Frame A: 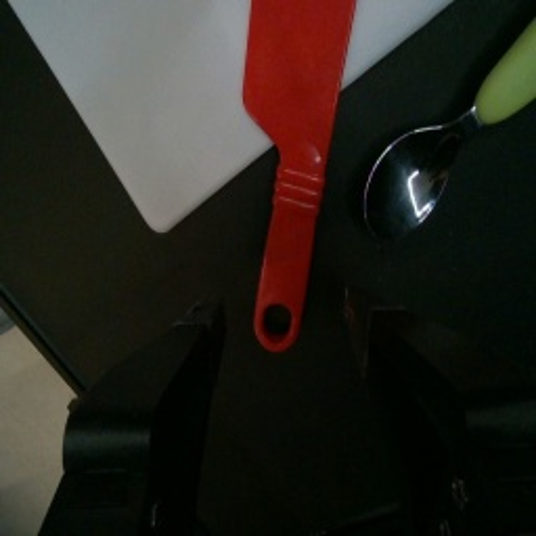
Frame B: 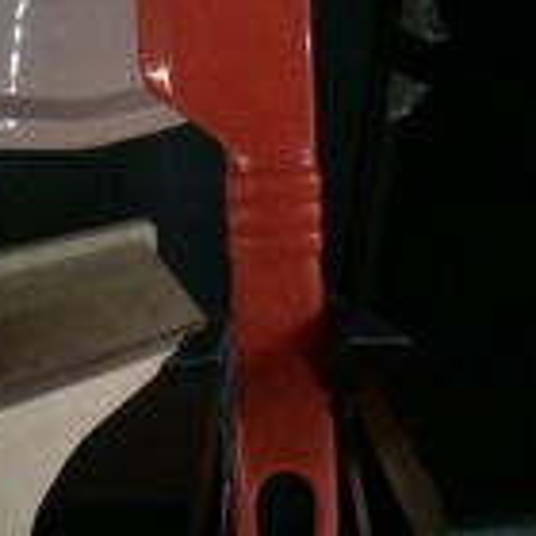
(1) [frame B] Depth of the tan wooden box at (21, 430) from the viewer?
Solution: approx. 251 mm
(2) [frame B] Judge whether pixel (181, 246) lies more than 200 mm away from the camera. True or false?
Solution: true
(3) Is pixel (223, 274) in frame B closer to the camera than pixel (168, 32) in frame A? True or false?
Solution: false
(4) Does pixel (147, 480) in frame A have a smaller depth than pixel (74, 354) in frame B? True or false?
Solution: true
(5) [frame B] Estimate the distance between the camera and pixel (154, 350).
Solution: approx. 285 mm
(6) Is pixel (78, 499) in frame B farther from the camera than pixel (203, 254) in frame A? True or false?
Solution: false
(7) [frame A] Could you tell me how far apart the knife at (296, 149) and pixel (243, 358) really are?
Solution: approx. 90 mm
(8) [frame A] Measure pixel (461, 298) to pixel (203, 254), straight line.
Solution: approx. 127 mm
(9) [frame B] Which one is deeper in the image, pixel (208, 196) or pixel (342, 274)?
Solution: pixel (342, 274)
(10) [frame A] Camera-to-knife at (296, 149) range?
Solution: approx. 138 mm
